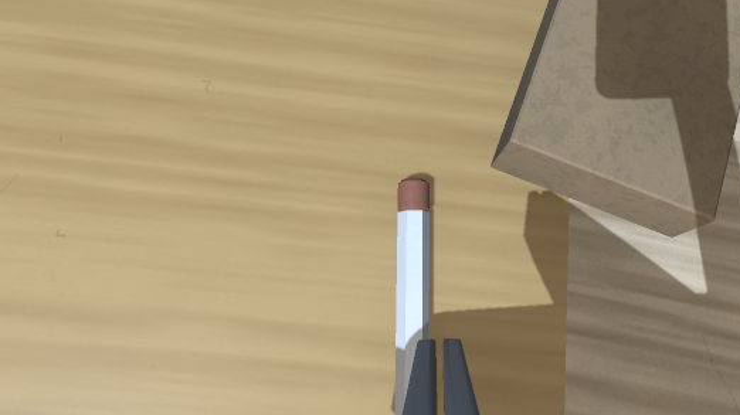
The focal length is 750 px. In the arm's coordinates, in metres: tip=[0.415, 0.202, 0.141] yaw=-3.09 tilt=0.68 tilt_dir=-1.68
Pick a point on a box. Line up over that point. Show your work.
Box: at (635, 80)
Where the gripper would land, going straight down: (395, 367)
Gap right in the image ≈ 0.067 m
Gap up in the image ≈ 0.075 m
Image right, in the arm's axes = (cos(yaw), sin(yaw)) = (cos(-3.09), sin(-3.09)) = (-0.999, -0.052)
Image up, in the arm's axes = (-sin(yaw), cos(yaw)) = (0.052, -0.999)
Move = gap right · image right + gap up · image up = 0.067 · (-0.999, -0.052) + 0.075 · (0.052, -0.999) = (-0.063, -0.078) m
Goal = tip + move = (0.415, 0.202) + (-0.063, -0.078) = (0.352, 0.124) m
Length of the move = √((-0.063)² + (-0.078)²) = 0.100 m
Lined up before moving (within 0.02 m)? 0.100 ≥ 0.02, so no
